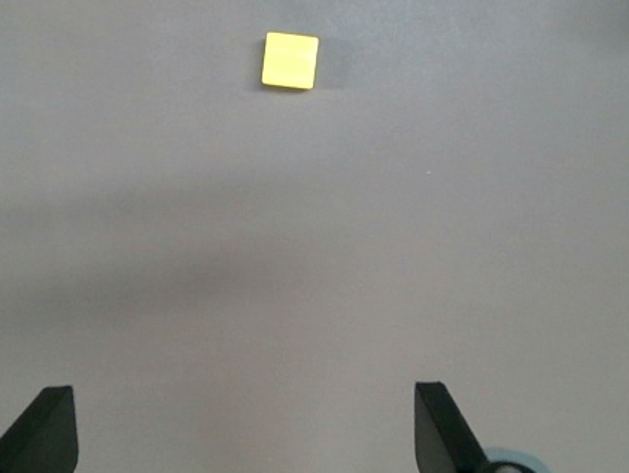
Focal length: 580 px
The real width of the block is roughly 0.054 m.
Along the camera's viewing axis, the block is 0.561 m out.
